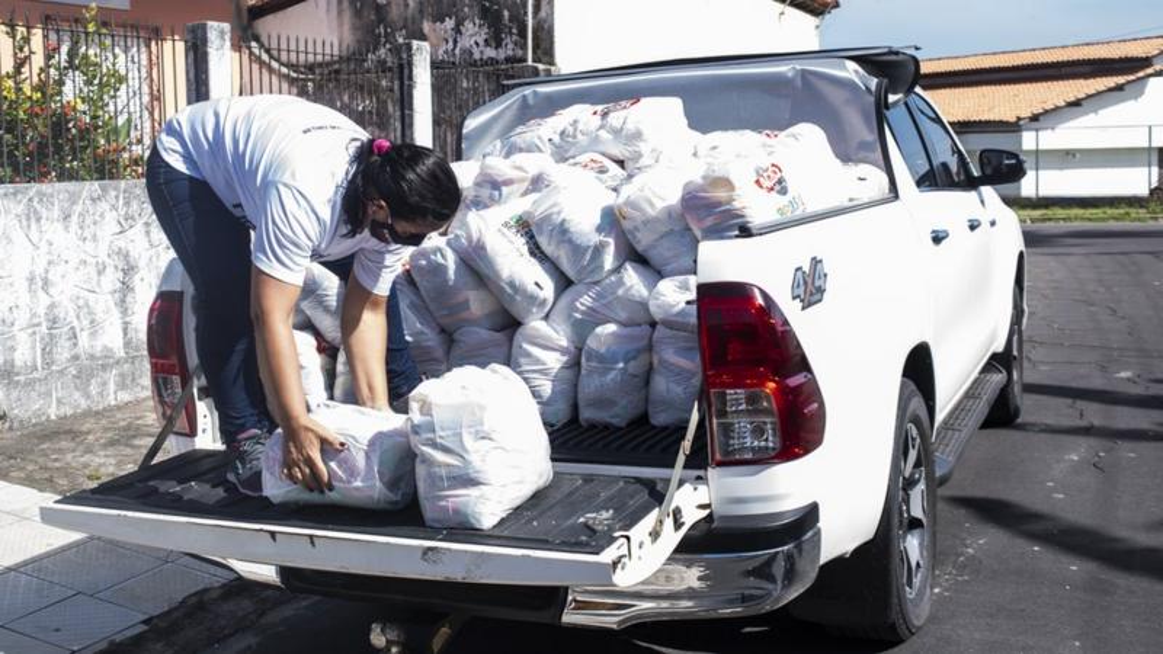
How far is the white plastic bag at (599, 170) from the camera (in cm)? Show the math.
Endpoints: (576, 156), (624, 183)
Physical size ~ 21.5 cm
Size in pixels = sqrt((624 - 576)**2 + (183 - 156)**2) = 55 px
Focal length ~ 1290 px
Depth = focal length * physical size / size in pixels = 1290 * 21.5 / 55 = 504.3 cm
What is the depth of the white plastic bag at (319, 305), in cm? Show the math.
Endpoints: (323, 264), (320, 336)
Physical size ~ 24.0 cm
Size in pixels = sqrt((323 - 320)**2 + (336 - 264)**2) = 72 px
Depth = focal length * physical size / size in pixels = 1290 * 24.0 / 72 = 430.0 cm
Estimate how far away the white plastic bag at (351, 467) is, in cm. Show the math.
Endpoints: (262, 455), (414, 454)
Physical size ~ 39.2 cm
Size in pixels = sqrt((414 - 262)**2 + (455 - 454)**2) = 152 px
Depth = focal length * physical size / size in pixels = 1290 * 39.2 / 152 = 332.7 cm
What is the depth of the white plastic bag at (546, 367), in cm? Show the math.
Endpoints: (519, 326), (574, 417)
Physical size ~ 34.3 cm
Size in pixels = sqrt((574 - 519)**2 + (417 - 326)**2) = 106 px
Depth = focal length * physical size / size in pixels = 1290 * 34.3 / 106 = 417.4 cm
